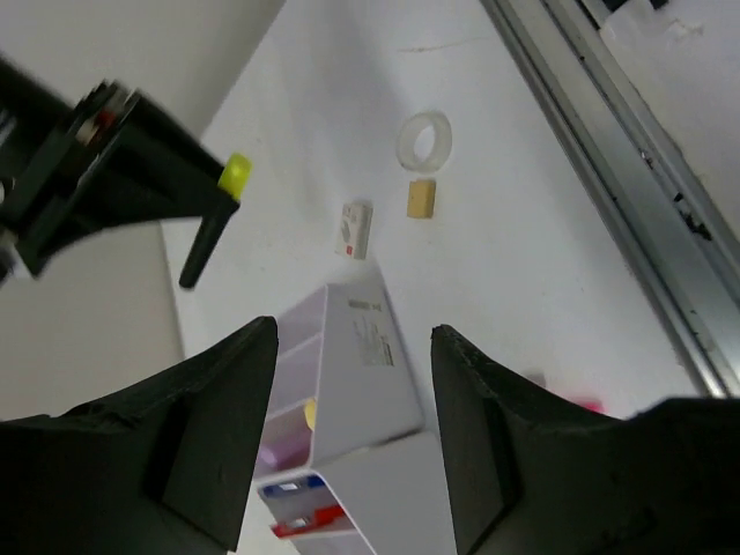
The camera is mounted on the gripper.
What would you say the width of the small white eraser is? Round it. Answer: 3 centimeters
If you measured the small white eraser with a tape, what would you get along its longest side? Round it. Answer: 6 centimeters
Depth estimate for the small white eraser, please. Round it. Answer: 46 centimeters
